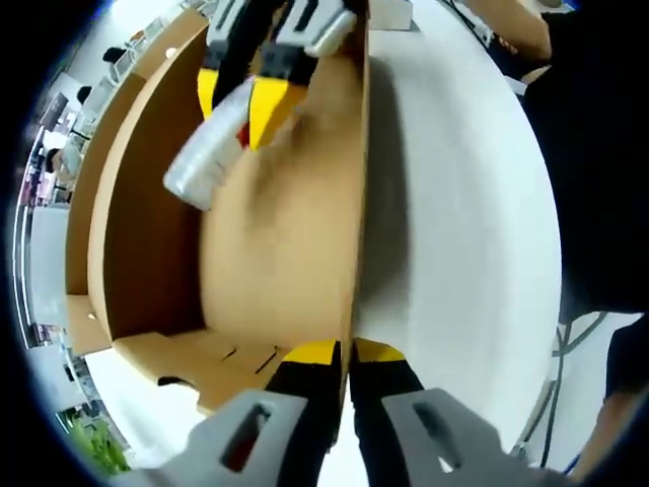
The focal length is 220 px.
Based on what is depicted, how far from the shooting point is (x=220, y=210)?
15.9 cm

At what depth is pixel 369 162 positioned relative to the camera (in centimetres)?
15.3

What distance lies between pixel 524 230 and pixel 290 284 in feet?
0.66

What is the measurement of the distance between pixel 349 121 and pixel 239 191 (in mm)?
106

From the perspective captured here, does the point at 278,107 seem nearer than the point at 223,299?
Yes

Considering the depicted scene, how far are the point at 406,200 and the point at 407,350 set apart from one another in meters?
0.11

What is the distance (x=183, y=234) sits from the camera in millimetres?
152

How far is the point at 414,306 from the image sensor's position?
0.14m

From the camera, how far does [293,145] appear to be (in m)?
0.16

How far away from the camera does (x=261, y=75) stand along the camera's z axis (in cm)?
7.8

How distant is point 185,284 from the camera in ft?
0.50

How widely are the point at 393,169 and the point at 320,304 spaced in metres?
0.11

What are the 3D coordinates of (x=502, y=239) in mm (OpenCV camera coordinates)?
(131, -5, 138)

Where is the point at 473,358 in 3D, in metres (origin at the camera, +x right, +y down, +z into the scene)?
(0.109, 0.092, 0.133)

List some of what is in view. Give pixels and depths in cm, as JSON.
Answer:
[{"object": "white table", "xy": [455, 254], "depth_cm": 14.2}, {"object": "open brown cardboard shoe box", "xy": [274, 264], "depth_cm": 15.0}, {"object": "tube", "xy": [203, 162], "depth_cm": 8.8}]

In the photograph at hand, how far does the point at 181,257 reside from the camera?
0.15 metres

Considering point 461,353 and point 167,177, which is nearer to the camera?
point 167,177

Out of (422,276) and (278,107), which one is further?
(422,276)
